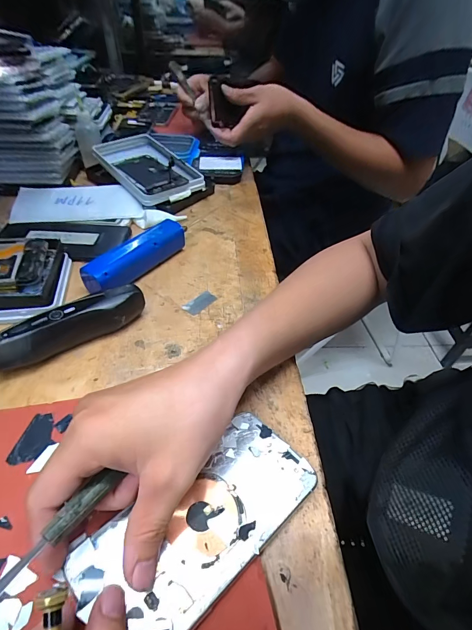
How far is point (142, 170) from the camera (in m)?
0.518
